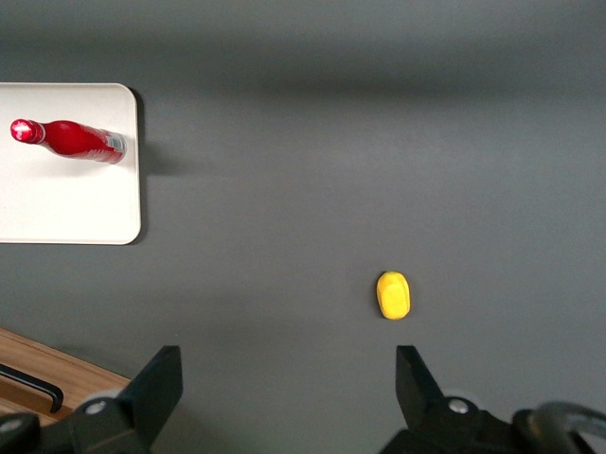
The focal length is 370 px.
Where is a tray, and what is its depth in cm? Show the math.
Position in the image: (58, 199)
Endpoints: (70, 84), (70, 242)
Span in the image = 242 - 84 = 158 px
Physical span ≈ 26.5 cm
Distance from the camera = focal length × physical span / span in the image = 370 × 26.5 / 158 = 62.1 cm
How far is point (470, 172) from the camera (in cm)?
60.1
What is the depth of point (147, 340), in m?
0.643
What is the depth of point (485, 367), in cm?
63.6
